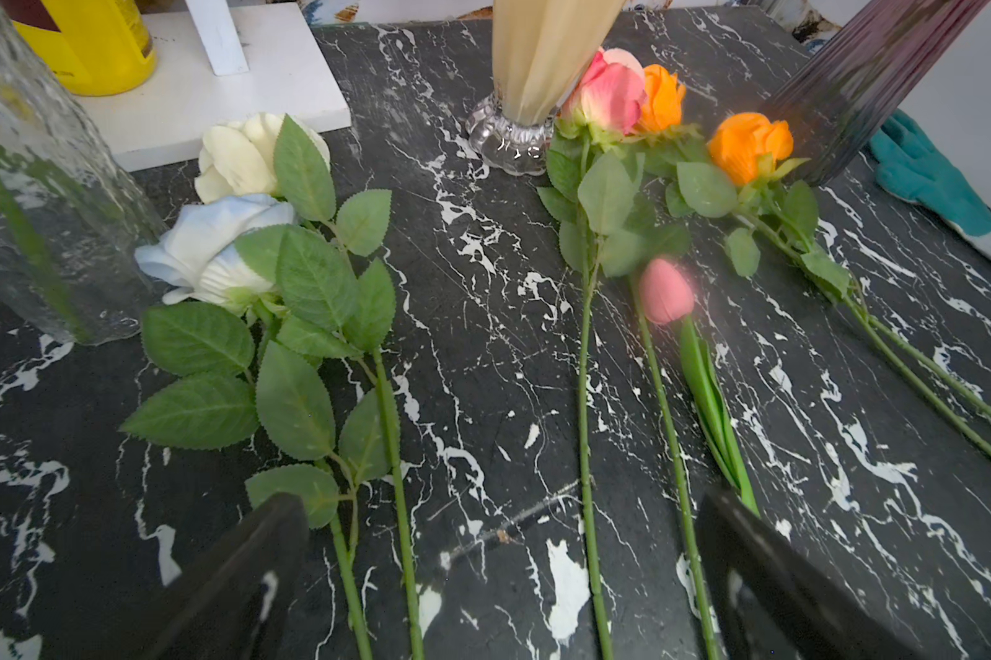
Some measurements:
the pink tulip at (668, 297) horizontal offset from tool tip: 4.5 in right.
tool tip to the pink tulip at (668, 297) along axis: 7.6 in.
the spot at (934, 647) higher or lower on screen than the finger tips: Lower.
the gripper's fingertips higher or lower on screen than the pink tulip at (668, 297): Lower.
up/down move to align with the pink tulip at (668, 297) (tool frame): 2.1 in down.
